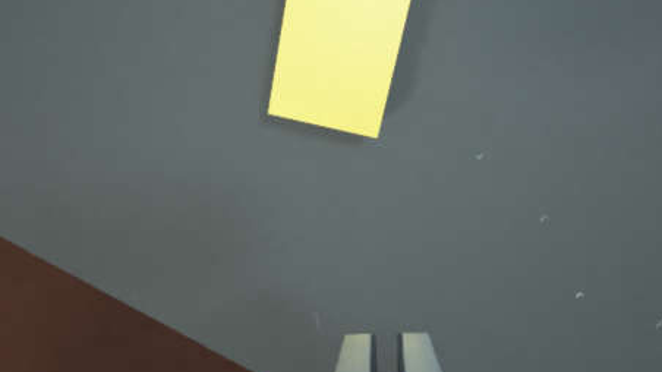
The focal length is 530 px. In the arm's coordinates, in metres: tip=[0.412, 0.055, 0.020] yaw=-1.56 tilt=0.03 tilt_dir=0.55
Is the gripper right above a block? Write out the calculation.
Block: pixel (347, 5)
Where the gripper would land: (386, 164)
Gap right in the image ≈ -0.010 m
Gap up in the image ≈ 0.062 m
Image right, in the arm's axes = (cos(yaw), sin(yaw)) = (cos(-1.56), sin(-1.56)) = (0.011, -1.000)
Image up, in the arm's axes = (-sin(yaw), cos(yaw)) = (1.000, 0.011)
Move = gap right · image right + gap up · image up = -0.010 · (0.011, -1.000) + 0.062 · (1.000, 0.011) = (0.062, 0.011) m
Goal = tip + move = (0.412, 0.055) + (0.062, 0.011) = (0.474, 0.066) m
Length of the move = √(0.062² + 0.011²) = 0.063 m
Lined up (within 0.02 m)? 0.063 ≥ 0.02, so no
